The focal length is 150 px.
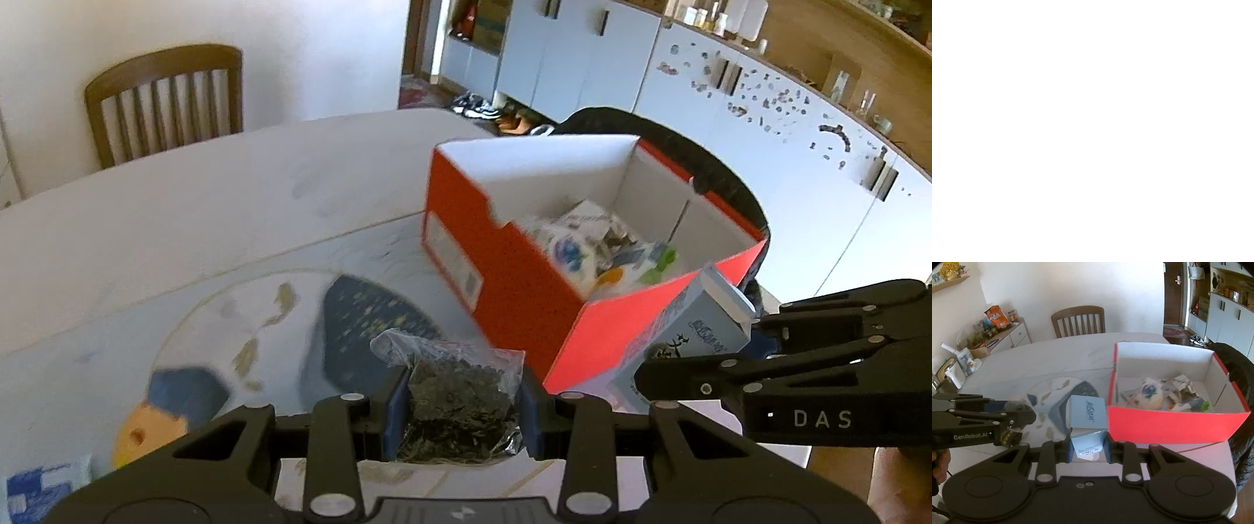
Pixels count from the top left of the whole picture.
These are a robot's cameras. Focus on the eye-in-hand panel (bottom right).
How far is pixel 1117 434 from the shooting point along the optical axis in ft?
0.887

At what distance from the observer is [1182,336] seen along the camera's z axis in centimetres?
218.5

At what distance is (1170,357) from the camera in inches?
13.47

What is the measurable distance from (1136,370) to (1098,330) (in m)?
0.986

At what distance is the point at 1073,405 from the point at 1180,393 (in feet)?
0.978

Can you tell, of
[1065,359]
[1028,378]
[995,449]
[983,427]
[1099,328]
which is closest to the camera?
[983,427]

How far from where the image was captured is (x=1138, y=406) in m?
0.283

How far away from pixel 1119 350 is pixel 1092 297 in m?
1.002

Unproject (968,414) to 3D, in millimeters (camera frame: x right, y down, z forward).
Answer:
(-115, 13, 107)

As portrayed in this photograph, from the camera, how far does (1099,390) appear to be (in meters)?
0.402

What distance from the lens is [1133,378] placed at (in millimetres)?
409

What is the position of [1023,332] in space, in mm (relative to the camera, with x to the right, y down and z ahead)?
(-613, -622, 1182)

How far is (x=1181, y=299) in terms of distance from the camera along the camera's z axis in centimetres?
208.2

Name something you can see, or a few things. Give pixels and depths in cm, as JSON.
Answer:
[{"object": "red box", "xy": [1169, 423], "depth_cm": 21.2}, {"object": "white wall", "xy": [1072, 286], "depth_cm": 97.2}]

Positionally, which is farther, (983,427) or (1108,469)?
(1108,469)

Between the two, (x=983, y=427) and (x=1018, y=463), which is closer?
(x=1018, y=463)

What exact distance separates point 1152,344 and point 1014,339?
1123 millimetres

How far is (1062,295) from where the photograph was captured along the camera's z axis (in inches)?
40.63
